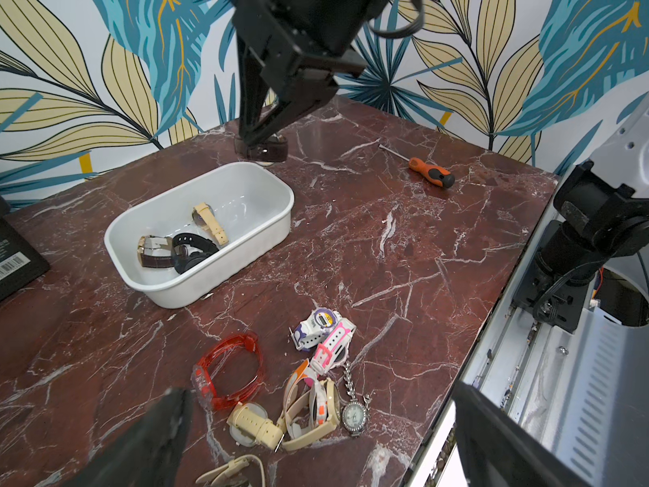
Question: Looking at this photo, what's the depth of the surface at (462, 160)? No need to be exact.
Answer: Approximately 604 mm

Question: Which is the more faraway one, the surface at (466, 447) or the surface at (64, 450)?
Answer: The surface at (64, 450)

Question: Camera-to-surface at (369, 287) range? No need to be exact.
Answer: Approximately 388 mm

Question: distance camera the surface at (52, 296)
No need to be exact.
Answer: Approximately 374 mm

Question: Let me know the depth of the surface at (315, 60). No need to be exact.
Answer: Approximately 156 mm

